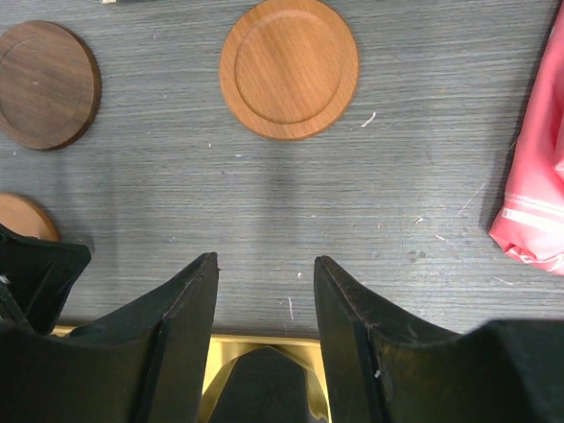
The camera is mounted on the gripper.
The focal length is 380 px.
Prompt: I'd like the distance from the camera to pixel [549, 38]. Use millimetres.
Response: Around 222 millimetres.

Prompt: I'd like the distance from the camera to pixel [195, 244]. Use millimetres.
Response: Around 265 millimetres.

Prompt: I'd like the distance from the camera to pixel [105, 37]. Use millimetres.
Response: Around 259 millimetres.

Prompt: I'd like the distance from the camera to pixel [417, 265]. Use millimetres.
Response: Around 249 millimetres.

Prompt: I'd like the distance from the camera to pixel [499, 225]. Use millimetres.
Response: Around 218 millimetres.

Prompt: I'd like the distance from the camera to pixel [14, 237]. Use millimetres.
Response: Around 190 millimetres.

